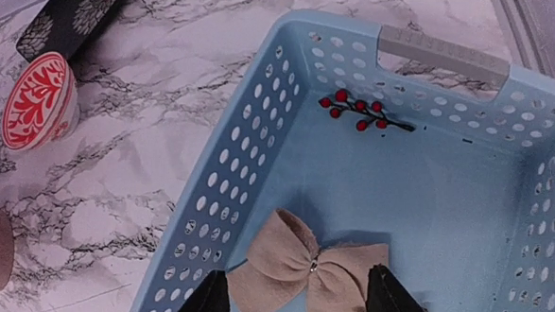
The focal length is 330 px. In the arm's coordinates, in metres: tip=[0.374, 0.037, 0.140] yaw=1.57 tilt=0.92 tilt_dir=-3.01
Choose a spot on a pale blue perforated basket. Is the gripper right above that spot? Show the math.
Pale blue perforated basket: pixel (477, 198)
Spot straight below the gripper: (326, 277)
Offset right in the picture ≈ 0.112 m
Offset up in the picture ≈ 0.044 m
Picture right, in the arm's axes = (cos(yaw), sin(yaw)) = (cos(1.57), sin(1.57)) = (0.001, 1.000)
Picture up, in the arm's axes = (-sin(yaw), cos(yaw)) = (-1.000, 0.001)
Move = offset right · picture right + offset up · picture up = 0.112 · (0.001, 1.000) + 0.044 · (-1.000, 0.001) = (-0.044, 0.112) m
Goal = tip + move = (0.374, 0.037) + (-0.044, 0.112) = (0.330, 0.149) m
Length of the move = √((-0.044)² + 0.112²) = 0.120 m
Lined up (within 0.02 m)? 0.120 ≥ 0.02, so no
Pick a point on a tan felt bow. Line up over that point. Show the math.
Tan felt bow: pixel (286, 262)
Spot straight below the gripper: (326, 277)
Offset right in the picture ≈ -0.025 m
Offset up in the picture ≈ 0.010 m
Picture right, in the arm's axes = (cos(yaw), sin(yaw)) = (cos(1.57), sin(1.57)) = (0.001, 1.000)
Picture up, in the arm's axes = (-sin(yaw), cos(yaw)) = (-1.000, 0.001)
Move = offset right · picture right + offset up · picture up = -0.025 · (0.001, 1.000) + 0.010 · (-1.000, 0.001) = (-0.010, -0.025) m
Goal = tip + move = (0.374, 0.037) + (-0.010, -0.025) = (0.364, 0.012) m
Length of the move = √((-0.010)² + (-0.025)²) = 0.027 m
Already lined up (within 0.02 m)? 0.027 ≥ 0.02, so no
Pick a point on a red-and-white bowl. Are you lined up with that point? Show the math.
Red-and-white bowl: pixel (41, 109)
Spot straight below the gripper: (326, 277)
Offset right in the picture ≈ -0.324 m
Offset up in the picture ≈ 0.156 m
Picture right, in the arm's axes = (cos(yaw), sin(yaw)) = (cos(1.57), sin(1.57)) = (0.001, 1.000)
Picture up, in the arm's axes = (-sin(yaw), cos(yaw)) = (-1.000, 0.001)
Move = offset right · picture right + offset up · picture up = -0.324 · (0.001, 1.000) + 0.156 · (-1.000, 0.001) = (-0.156, -0.324) m
Goal = tip + move = (0.374, 0.037) + (-0.156, -0.324) = (0.218, -0.287) m
Length of the move = √((-0.156)² + (-0.324)²) = 0.360 m
Lined up (within 0.02 m)? 0.360 ≥ 0.02, so no
